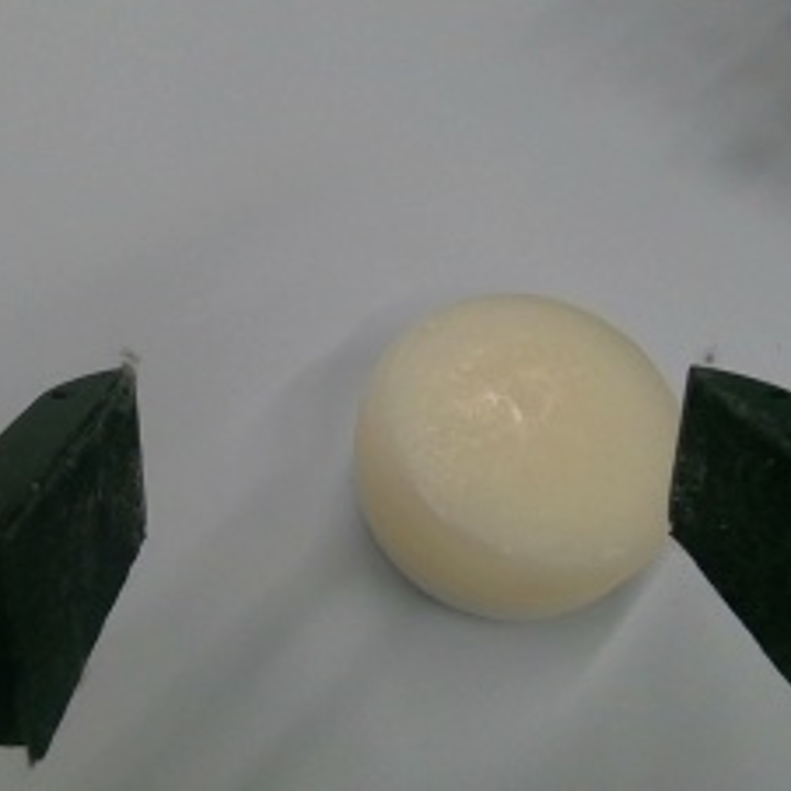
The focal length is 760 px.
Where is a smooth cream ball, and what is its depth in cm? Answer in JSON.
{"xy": [516, 428], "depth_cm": 14.6}
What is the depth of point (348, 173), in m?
0.231
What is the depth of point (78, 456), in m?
0.080
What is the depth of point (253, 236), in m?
0.215
